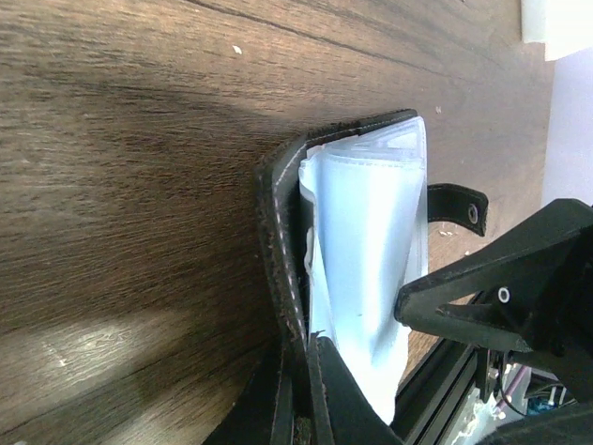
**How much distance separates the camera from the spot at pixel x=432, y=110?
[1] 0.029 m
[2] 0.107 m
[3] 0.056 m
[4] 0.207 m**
4

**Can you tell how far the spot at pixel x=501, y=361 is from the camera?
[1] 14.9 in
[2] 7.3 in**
1

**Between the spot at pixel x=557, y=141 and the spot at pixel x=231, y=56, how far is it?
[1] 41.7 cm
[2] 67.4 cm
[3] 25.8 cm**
2

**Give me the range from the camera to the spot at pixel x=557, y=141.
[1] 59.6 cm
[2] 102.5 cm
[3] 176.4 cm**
1

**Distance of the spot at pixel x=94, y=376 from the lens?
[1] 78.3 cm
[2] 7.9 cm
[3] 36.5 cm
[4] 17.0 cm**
2

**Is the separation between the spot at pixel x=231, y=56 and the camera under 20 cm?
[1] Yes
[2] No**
1

